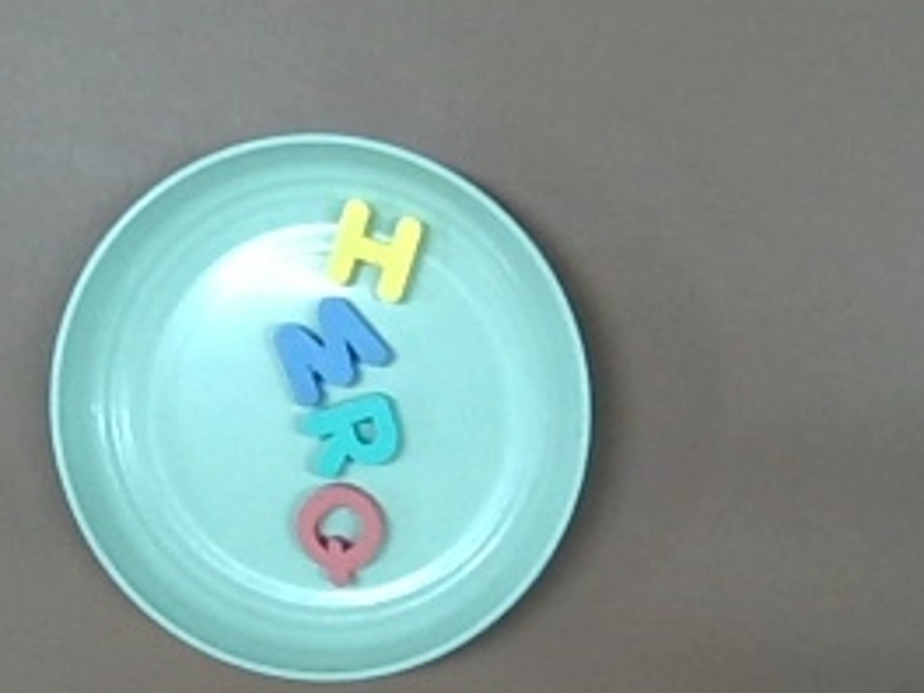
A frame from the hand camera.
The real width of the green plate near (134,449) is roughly 19.9 centimeters.
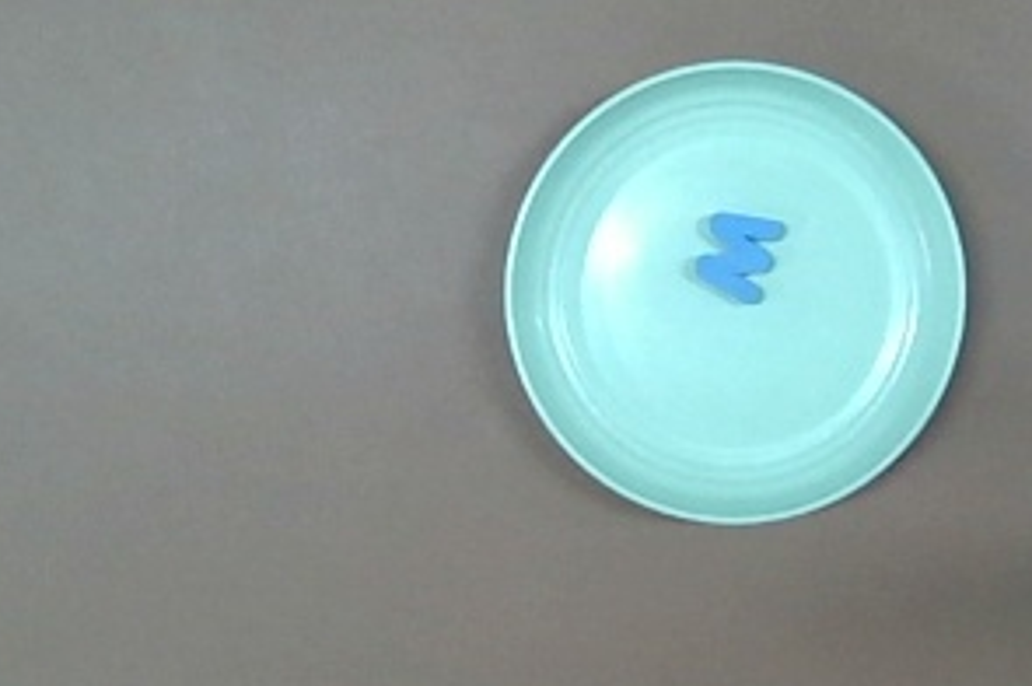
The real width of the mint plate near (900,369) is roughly 20.0 centimeters.
